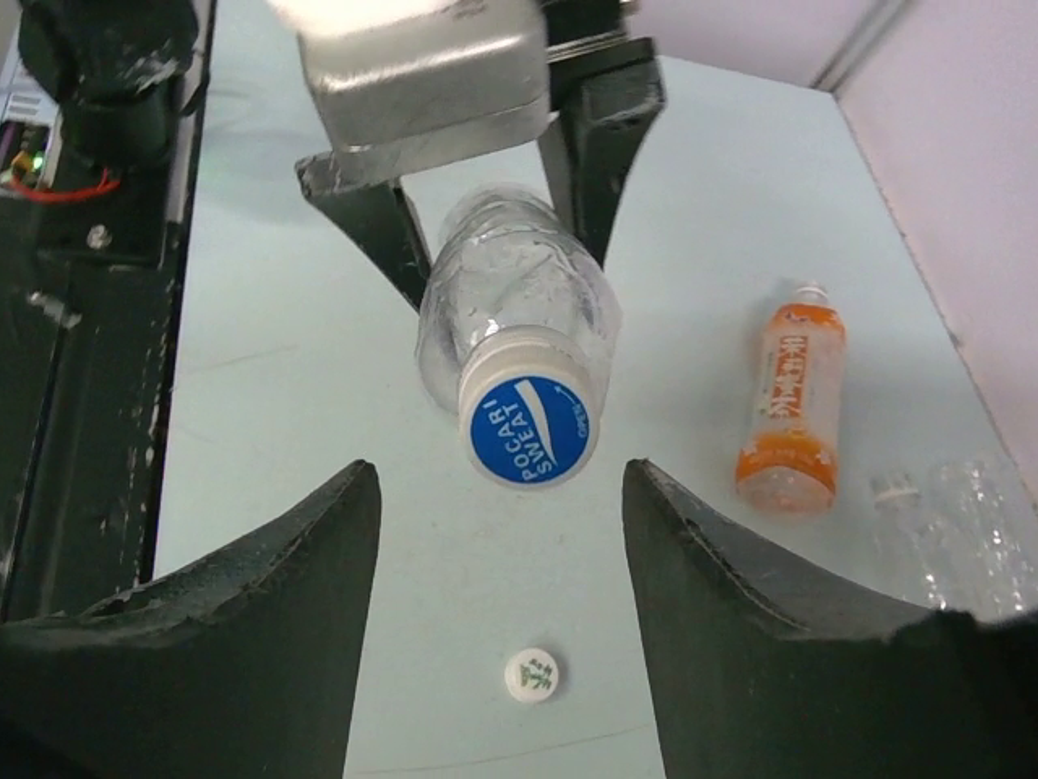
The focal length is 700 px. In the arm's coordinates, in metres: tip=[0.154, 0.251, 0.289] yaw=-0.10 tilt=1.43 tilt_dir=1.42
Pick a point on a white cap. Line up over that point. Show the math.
White cap: at (527, 398)
Going straight down, the gripper lands at: (498, 474)
Offset right in the picture ≈ 0.001 m
Offset up in the picture ≈ 0.010 m
Picture right, in the arm's axes = (cos(yaw), sin(yaw)) = (cos(-0.10), sin(-0.10)) = (0.995, -0.100)
Picture up, in the arm's axes = (-sin(yaw), cos(yaw)) = (0.100, 0.995)
Move = offset right × picture right + offset up × picture up = 0.001 × (0.995, -0.100) + 0.010 × (0.100, 0.995) = (0.002, 0.010) m
Goal = tip + move = (0.154, 0.251) + (0.002, 0.010) = (0.156, 0.261) m
Length of the move = √(0.002² + 0.010²) = 0.010 m
Lined up before moving (within 0.02 m)? 0.010 < 0.02, so yes
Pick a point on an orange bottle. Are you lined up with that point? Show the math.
Orange bottle: at (785, 466)
Going straight down, the gripper lands at: (498, 474)
Offset right in the picture ≈ 0.272 m
Offset up in the picture ≈ 0.136 m
Picture right, in the arm's axes = (cos(yaw), sin(yaw)) = (cos(-0.10), sin(-0.10)) = (0.995, -0.100)
Picture up, in the arm's axes = (-sin(yaw), cos(yaw)) = (0.100, 0.995)
Move = offset right × picture right + offset up × picture up = 0.272 × (0.995, -0.100) + 0.136 × (0.100, 0.995) = (0.284, 0.108) m
Goal = tip + move = (0.154, 0.251) + (0.284, 0.108) = (0.438, 0.359) m
Length of the move = √(0.284² + 0.108²) = 0.304 m
Lined up (within 0.02 m)? 0.304 ≥ 0.02, so no
